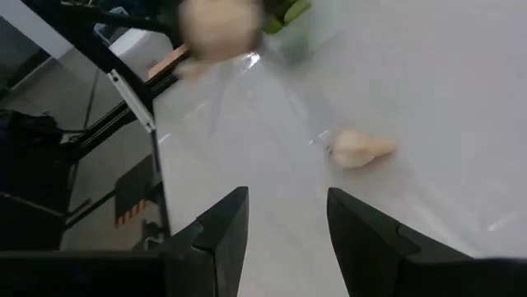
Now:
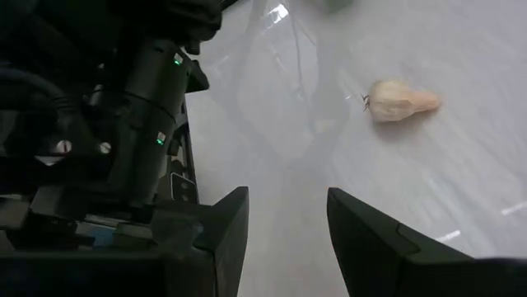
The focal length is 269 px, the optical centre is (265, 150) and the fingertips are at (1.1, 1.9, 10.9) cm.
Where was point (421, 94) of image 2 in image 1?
[377, 141]
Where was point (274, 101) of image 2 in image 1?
[249, 148]
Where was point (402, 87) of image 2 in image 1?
[360, 136]
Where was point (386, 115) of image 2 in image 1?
[349, 161]
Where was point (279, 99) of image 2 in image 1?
[254, 146]
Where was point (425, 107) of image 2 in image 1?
[382, 152]
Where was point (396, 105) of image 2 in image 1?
[356, 152]
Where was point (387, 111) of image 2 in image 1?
[349, 158]
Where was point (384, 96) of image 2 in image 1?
[344, 144]
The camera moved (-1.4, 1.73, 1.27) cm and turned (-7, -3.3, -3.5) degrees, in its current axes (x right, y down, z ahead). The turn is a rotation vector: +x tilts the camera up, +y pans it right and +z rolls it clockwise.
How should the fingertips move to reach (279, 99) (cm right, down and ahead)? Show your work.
In image 1: (254, 146)
Lens distortion: small
Corrected for the turn = (254, 146) rotated by (7, 3.3, 3.5) degrees = (271, 113)
Shift in y = 113 − 99 = 14 px
Pixels from centre = 113 − 150 = -37 px
Depth = (focal length × move down − pixels from centre × move ahead) / shift = (269 × 1.73 − (-37) × 1.27) / 14 = (465.37 − (-46.99)) / 14 = 512.36 / 14 = 36.6 cm
Right of the camera = (x − centre x) × depth / focal length = (279 − 265) × 36.6 / 269 = 1.9 cm
Down from the camera = (y − centre y) × depth / focal length = (99 − 150) × 36.6 / 269 = -6.9 cm
From the fingertips = (right, down, depth) − fingertips = (1.9, -6.9, 36.6) − (1.1, 1.9, 10.9) = (0.8, -8.8, 25.7) cm
Would closing now pinch that exact spot? no
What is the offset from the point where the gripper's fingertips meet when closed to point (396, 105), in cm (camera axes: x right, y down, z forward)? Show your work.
In image 1: (356, 152)
Lens distortion: small
Corrected for the turn = (356, 152) rotated by (7, 3.3, 3.5) degrees = (375, 125)
Shift in x = 375 − 396 = -21 px
Pixels from centre = 375 − 265 = 110 px
Depth = (focal length × move right − pixels from centre × move ahead) / shift = (269 × (-1.4) − 110 × 1.27) / (-21) = (-376.6 − 139.7) / (-21) = -516.3 / (-21) = 24.6 cm
Right of the camera = (x − centre x) × depth / focal length = (396 − 265) × 24.6 / 269 = 12.0 cm
Down from the camera = (y − centre y) × depth / focal length = (105 − 150) × 24.6 / 269 = -4.1 cm
From the fingertips = (right, down, depth) − fingertips = (12.0, -4.1, 24.6) − (1.1, 1.9, 10.9) = (10.9, -6.0, 13.7) cm
Would closing now pinch that exact spot? no
